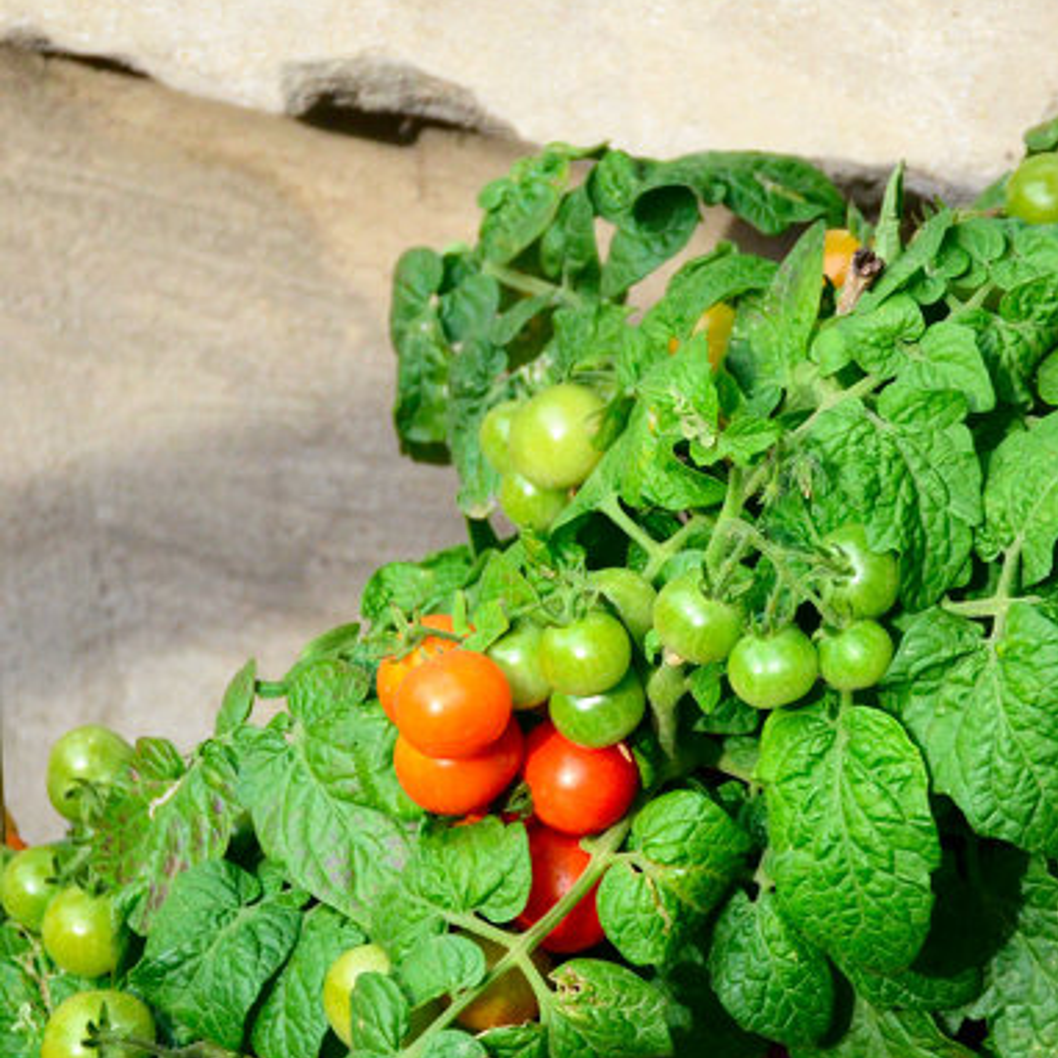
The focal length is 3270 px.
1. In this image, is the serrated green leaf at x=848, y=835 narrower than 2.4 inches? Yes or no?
Yes.
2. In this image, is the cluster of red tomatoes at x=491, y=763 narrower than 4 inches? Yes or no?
Yes.
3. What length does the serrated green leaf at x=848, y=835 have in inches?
2.0 inches.
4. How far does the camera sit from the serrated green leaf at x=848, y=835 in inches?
23.8 inches.
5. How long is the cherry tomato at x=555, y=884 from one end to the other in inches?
1.0 inches.
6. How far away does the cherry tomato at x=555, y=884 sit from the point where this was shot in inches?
25.2 inches.
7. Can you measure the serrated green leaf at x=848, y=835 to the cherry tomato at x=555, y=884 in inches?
2.7 inches.
